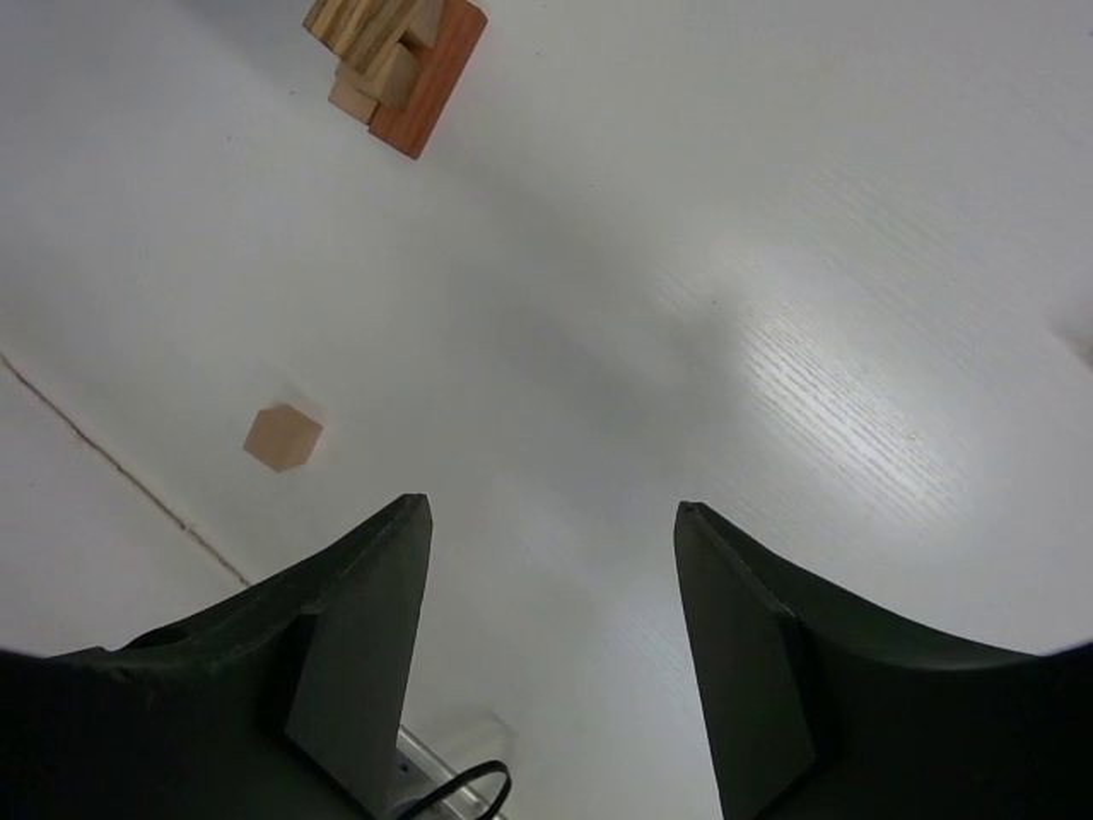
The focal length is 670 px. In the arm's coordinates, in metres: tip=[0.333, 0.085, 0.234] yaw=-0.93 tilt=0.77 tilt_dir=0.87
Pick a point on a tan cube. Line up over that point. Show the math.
Tan cube: at (282, 436)
Going straight down, the gripper lands at: (642, 408)
Offset right in the picture: about -0.220 m
Offset up in the picture: about -0.018 m
Picture right, in the arm's axes = (cos(yaw), sin(yaw)) = (cos(-0.93), sin(-0.93)) = (0.598, -0.802)
Picture up, in the arm's axes = (-sin(yaw), cos(yaw)) = (0.802, 0.598)
Move = offset right * picture right + offset up * picture up = -0.220 * (0.598, -0.802) + (-0.018) * (0.802, 0.598) = (-0.146, 0.166) m
Goal = tip + move = (0.333, 0.085) + (-0.146, 0.166) = (0.187, 0.251) m
Distance to move = sqrt((-0.146)^2 + 0.166^2) = 0.221 m
Lined up before moving (within 0.02 m)? 0.221 >= 0.02, so no
